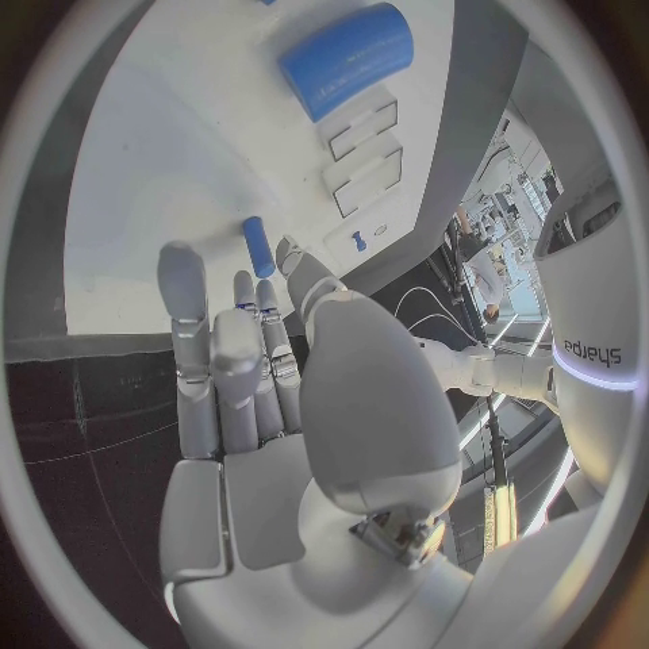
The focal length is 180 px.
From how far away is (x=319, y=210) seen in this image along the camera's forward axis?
168 mm

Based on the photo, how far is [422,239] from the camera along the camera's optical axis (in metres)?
0.41

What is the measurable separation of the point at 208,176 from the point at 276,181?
50 mm

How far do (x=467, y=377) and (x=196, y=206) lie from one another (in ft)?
1.84

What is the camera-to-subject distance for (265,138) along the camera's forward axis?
0.09 meters

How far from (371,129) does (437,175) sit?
0.548 ft

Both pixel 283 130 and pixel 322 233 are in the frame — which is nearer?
pixel 283 130

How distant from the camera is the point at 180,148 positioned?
0.06 metres

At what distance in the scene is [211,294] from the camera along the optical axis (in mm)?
187

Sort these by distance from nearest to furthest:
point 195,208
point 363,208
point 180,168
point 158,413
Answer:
1. point 180,168
2. point 195,208
3. point 363,208
4. point 158,413

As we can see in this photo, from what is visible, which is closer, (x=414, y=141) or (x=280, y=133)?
(x=280, y=133)

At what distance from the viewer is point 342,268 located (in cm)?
31.8

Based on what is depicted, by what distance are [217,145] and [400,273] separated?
0.68 meters

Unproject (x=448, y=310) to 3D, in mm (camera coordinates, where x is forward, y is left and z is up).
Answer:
(656, -556, 44)

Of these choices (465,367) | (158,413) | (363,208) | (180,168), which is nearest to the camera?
(180,168)

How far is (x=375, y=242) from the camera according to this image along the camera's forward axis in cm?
28.7

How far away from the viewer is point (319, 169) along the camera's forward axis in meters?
0.13

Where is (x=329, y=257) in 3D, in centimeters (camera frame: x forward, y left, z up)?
(25.7, -1.7, 7.6)

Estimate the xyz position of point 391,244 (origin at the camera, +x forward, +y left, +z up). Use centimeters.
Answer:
(33.2, -14.8, 12.6)

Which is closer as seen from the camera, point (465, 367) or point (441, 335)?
point (465, 367)

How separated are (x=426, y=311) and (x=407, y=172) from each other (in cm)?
62.6

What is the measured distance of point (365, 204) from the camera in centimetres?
18.6

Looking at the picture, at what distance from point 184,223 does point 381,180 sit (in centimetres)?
16.2
